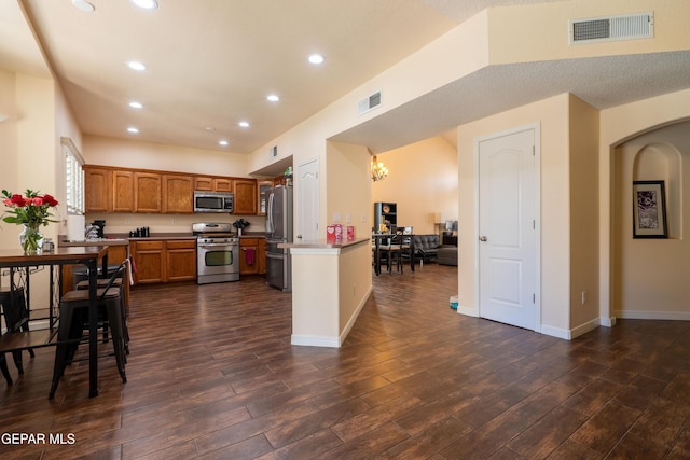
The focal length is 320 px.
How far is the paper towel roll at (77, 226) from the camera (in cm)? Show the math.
Endpoints: (76, 214), (76, 241)
True size ≈ 34.7 cm
Size in pixels = 241 − 214 = 27 px
Distance = focal length × true size ÷ size in pixels = 320 × 34.7 ÷ 27 = 411.3 cm
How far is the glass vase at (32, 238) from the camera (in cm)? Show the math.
Endpoints: (31, 226), (31, 254)
True size ≈ 20.4 cm
Size in pixels = 254 − 226 = 28 px
Distance = focal length × true size ÷ size in pixels = 320 × 20.4 ÷ 28 = 233.1 cm
